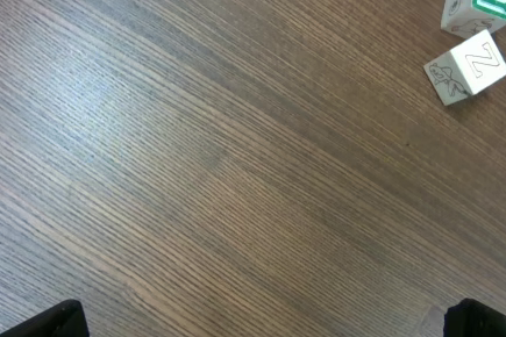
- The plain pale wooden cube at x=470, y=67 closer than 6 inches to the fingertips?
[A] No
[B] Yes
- A
